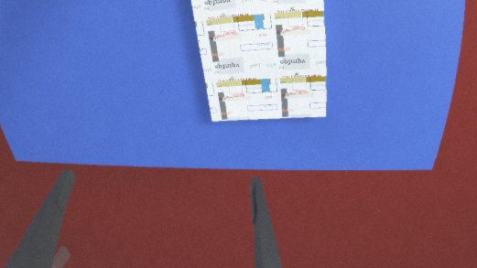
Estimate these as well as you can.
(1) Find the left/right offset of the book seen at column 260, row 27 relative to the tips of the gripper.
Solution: right by 7.2 cm
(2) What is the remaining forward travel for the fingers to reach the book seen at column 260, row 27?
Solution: around 25.6 cm
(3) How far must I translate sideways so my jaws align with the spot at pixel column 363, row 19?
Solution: right by 20.0 cm
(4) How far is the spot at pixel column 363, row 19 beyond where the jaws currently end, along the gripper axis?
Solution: around 26.0 cm
